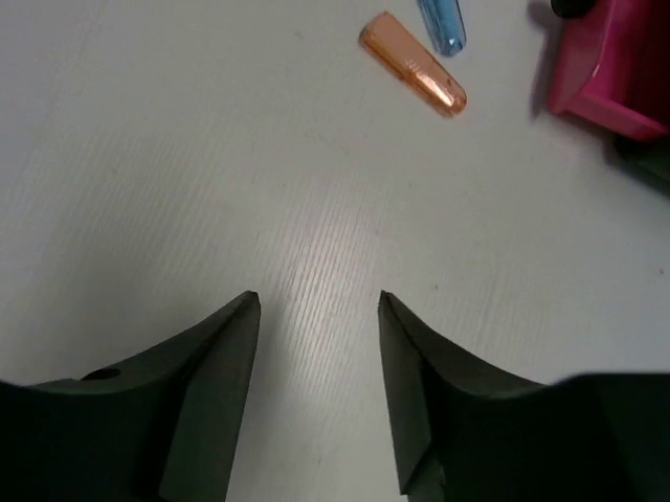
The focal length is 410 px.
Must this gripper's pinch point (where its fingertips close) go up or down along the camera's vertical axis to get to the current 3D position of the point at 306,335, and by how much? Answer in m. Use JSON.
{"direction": "down", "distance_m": 0.030}

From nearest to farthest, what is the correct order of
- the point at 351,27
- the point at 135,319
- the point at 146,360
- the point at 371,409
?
the point at 146,360 < the point at 135,319 < the point at 371,409 < the point at 351,27

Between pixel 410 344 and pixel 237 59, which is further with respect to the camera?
pixel 237 59

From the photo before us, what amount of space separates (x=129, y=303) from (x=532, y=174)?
0.932ft

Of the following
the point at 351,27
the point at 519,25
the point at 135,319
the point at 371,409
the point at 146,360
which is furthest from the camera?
the point at 519,25

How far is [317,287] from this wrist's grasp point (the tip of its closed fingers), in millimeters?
100

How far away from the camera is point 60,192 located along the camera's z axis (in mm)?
217

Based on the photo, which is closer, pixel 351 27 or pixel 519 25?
pixel 351 27

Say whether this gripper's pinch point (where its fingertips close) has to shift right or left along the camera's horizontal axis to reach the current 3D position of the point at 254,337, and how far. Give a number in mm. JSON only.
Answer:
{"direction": "left", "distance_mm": 21}

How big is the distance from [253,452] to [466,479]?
0.196 m

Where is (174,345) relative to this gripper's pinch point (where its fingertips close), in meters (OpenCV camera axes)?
(-0.031, 0.004, -0.055)

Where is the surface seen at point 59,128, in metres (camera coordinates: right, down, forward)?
(-0.150, -0.070, 0.220)

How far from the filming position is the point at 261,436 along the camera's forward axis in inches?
9.09

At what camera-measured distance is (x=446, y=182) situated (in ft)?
0.924

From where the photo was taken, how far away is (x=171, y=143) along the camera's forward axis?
23.5cm

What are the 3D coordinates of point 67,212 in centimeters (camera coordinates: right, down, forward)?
(-14.3, -2.4, 21.7)

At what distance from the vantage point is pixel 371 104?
273 millimetres

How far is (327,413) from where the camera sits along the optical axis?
24.2 centimetres

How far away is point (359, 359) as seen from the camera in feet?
0.825

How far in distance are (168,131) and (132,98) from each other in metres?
0.027

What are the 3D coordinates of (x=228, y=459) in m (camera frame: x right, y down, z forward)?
(-0.029, 0.054, 0.109)

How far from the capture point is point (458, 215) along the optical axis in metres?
0.281

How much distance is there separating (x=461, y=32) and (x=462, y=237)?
145mm

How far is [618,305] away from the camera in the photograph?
31.1 centimetres

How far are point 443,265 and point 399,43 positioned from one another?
150 mm

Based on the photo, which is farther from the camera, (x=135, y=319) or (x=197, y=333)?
(x=135, y=319)

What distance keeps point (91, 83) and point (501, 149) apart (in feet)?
0.881
